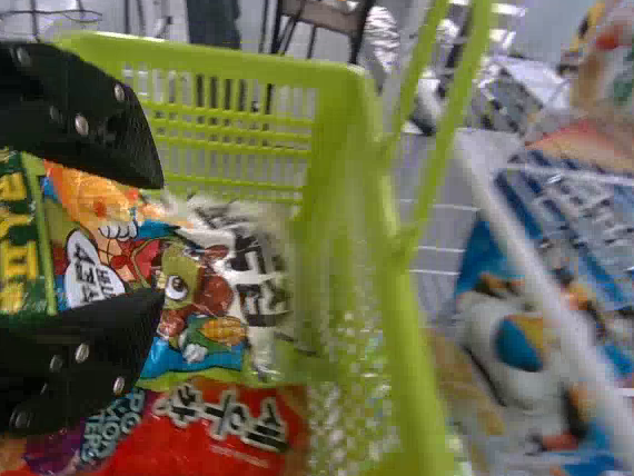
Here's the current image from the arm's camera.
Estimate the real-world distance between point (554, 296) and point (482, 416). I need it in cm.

Approximately 25.4 centimetres.

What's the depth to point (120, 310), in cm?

Approximately 14.8 centimetres.

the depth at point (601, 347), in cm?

Approximately 33.0 centimetres.

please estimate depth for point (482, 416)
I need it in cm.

Approximately 40.2 centimetres.

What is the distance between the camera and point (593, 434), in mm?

Approximately 333 millimetres.

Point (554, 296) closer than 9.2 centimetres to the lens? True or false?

False.

